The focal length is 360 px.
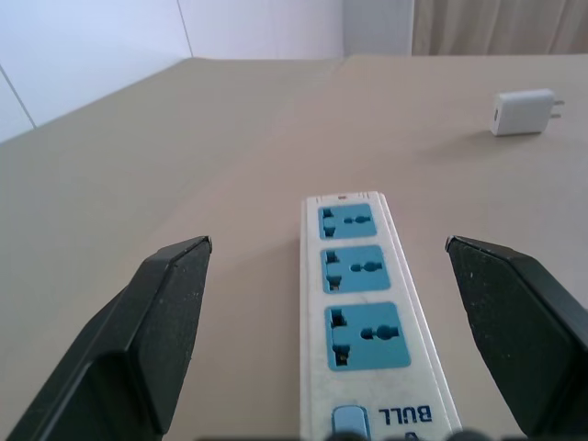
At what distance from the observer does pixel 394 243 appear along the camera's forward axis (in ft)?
0.63

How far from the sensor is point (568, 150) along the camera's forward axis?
32.1 cm

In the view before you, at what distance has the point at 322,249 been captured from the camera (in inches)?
7.64

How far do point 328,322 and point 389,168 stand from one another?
0.696 feet

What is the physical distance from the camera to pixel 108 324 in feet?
0.20

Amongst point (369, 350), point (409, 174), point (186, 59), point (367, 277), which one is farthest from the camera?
point (186, 59)

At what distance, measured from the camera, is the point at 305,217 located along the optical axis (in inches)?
8.77

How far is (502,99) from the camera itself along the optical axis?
1.084ft

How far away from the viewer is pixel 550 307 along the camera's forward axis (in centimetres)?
6.4

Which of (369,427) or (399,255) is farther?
(399,255)

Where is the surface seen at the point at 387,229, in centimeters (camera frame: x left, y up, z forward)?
(-5.2, -0.4, 20.1)

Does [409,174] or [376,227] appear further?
[409,174]

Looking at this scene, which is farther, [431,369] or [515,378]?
[431,369]

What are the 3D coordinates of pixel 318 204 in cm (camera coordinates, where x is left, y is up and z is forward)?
(-1.6, 1.1, 23.0)

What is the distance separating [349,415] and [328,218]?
0.12 metres

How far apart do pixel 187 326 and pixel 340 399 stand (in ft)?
0.23

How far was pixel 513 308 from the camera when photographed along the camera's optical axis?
0.07 meters

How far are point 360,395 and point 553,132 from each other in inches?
13.91

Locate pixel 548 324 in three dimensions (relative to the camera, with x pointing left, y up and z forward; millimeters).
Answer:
(-45, -18, 64)

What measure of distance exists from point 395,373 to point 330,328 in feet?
0.10

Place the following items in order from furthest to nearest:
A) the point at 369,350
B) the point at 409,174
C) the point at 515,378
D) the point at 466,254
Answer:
the point at 409,174 > the point at 369,350 > the point at 466,254 > the point at 515,378

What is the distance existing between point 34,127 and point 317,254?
56.8 cm

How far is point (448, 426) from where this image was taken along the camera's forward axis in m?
0.11
